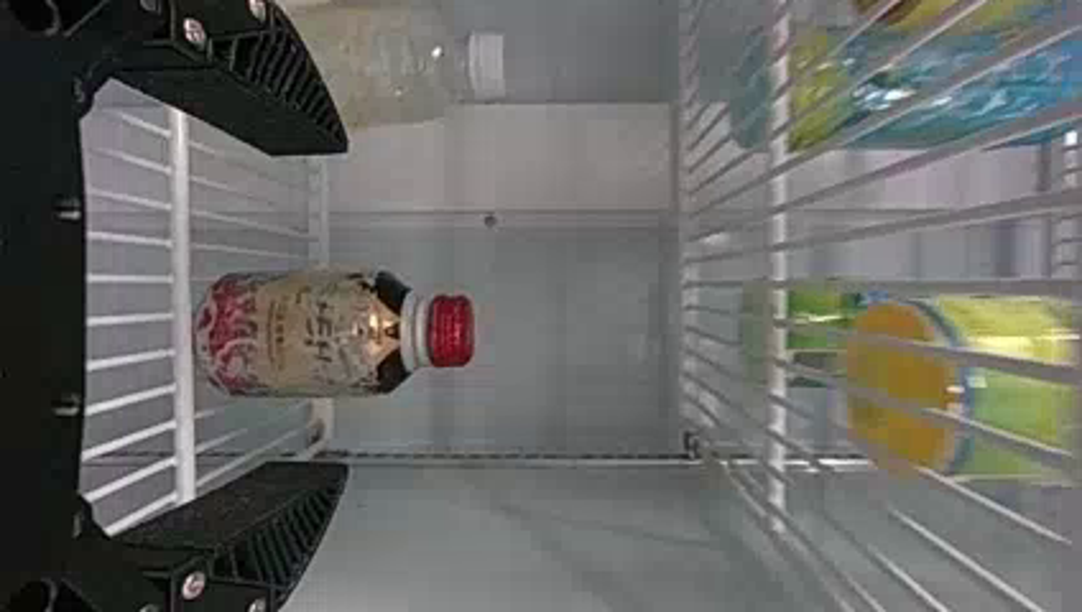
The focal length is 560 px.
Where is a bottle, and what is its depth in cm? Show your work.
Location: (304, 335)
Edges: (195, 334), (470, 334)
Apparent size = 470 - 195 = 275 px
Actual size ≈ 13.0 cm
Depth = focal length * actual size / apparent size = 560 * 13.0 / 275 = 26.5 cm
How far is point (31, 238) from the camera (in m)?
0.072
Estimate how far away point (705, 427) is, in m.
0.398
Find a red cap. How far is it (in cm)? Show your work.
Location: (452, 309)
Edges: (450, 297), (450, 365)
Apparent size = 365 - 297 = 68 px
Actual size ≈ 3.4 cm
Depth = focal length * actual size / apparent size = 560 * 3.4 / 68 = 28.0 cm
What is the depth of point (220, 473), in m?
0.311
